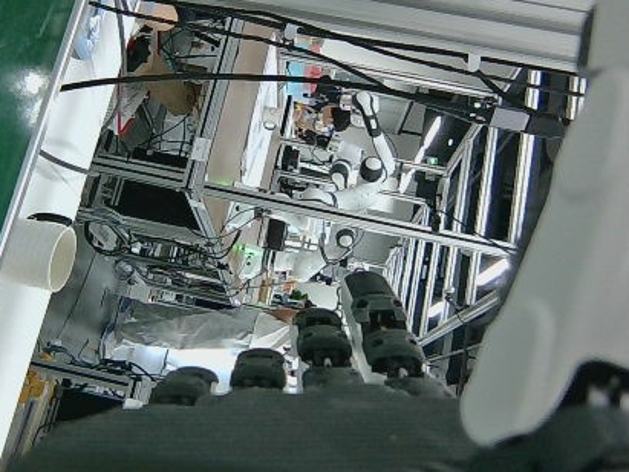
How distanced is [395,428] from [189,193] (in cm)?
215.1

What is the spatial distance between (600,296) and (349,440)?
54 mm

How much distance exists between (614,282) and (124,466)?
97 mm

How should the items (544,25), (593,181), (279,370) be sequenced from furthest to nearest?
1. (544,25)
2. (279,370)
3. (593,181)

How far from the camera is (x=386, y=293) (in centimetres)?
31.8

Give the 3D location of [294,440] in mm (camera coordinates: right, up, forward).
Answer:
(-4, -41, 144)

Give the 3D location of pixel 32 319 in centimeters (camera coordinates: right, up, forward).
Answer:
(-43.2, -12.9, 107.0)

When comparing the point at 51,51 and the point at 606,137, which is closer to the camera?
the point at 606,137

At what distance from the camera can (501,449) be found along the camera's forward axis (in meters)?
0.12

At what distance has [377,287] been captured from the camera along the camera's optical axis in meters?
0.32

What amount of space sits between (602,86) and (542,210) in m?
0.03

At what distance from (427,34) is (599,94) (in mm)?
346

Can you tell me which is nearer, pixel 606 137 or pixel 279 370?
pixel 606 137

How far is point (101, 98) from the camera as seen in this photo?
115.7 cm

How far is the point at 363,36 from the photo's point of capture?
0.51 metres

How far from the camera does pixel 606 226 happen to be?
0.14 meters

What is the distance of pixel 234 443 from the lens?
146 millimetres

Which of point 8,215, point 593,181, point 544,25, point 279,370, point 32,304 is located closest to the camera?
point 593,181

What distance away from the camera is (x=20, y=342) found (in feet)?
3.42

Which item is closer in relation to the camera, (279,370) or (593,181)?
(593,181)

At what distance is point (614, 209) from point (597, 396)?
38mm

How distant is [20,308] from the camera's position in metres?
1.01

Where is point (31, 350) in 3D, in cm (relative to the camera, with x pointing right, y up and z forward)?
(-44.1, -17.8, 108.7)
